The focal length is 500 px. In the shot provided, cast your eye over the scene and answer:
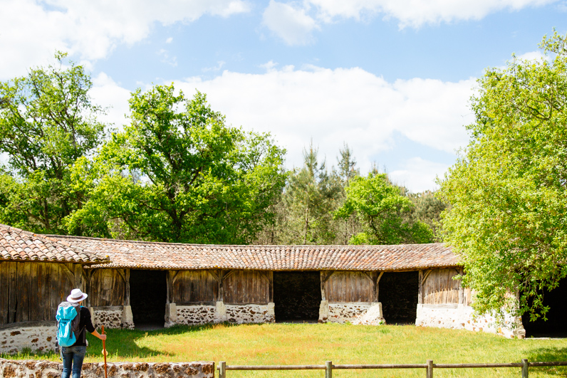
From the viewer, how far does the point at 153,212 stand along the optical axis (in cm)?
3242

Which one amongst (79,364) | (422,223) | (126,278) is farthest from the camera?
(422,223)

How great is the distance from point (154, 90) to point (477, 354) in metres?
26.6

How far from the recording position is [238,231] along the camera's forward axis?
36.8 m

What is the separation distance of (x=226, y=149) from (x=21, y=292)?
2077cm

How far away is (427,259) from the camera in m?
23.1

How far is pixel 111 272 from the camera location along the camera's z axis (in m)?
23.1

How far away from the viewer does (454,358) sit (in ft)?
49.1

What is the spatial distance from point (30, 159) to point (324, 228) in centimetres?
2364

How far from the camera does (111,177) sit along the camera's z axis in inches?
1220

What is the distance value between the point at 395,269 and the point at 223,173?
590 inches

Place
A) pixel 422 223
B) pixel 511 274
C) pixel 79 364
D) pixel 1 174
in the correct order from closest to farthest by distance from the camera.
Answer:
pixel 79 364, pixel 511 274, pixel 1 174, pixel 422 223

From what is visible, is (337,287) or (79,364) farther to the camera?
(337,287)

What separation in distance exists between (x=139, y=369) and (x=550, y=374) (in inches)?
411

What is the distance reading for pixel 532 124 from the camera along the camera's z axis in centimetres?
1334

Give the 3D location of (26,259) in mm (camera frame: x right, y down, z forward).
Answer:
(-7204, 1997, 14259)

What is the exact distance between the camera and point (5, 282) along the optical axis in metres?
14.9

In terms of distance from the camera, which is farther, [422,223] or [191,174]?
[422,223]

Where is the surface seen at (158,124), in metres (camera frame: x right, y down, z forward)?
(-8.19, -4.22, 33.53)

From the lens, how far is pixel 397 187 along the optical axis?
1661 inches

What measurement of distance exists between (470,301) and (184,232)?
757 inches

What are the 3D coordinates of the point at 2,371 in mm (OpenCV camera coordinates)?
(-5611, 3667, 10035)

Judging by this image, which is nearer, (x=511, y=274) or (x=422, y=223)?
(x=511, y=274)
